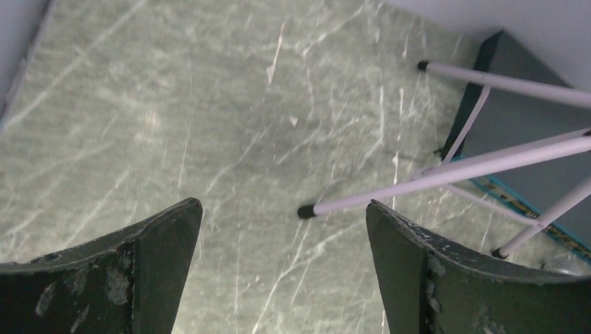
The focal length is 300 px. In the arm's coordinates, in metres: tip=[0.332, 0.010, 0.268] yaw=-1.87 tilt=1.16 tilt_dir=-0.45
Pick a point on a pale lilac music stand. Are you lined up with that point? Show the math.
Pale lilac music stand: pixel (569, 144)
Spot straight below the gripper: (225, 228)
Error right in the picture ≈ 0.253 m
Error up in the picture ≈ 0.065 m
Picture right, in the arm's axes = (cos(yaw), sin(yaw)) = (cos(-1.87), sin(-1.87)) = (-0.295, -0.956)
Picture up, in the arm's axes = (-sin(yaw), cos(yaw)) = (0.956, -0.295)
Move = error right · picture right + error up · picture up = 0.253 · (-0.295, -0.956) + 0.065 · (0.956, -0.295) = (-0.012, -0.261) m
Goal = tip + move = (0.332, 0.010) + (-0.012, -0.261) = (0.320, -0.251) m
Distance to move = √((-0.012)² + (-0.261)²) = 0.261 m
Lined up (within 0.02 m)? 0.261 ≥ 0.02, so no
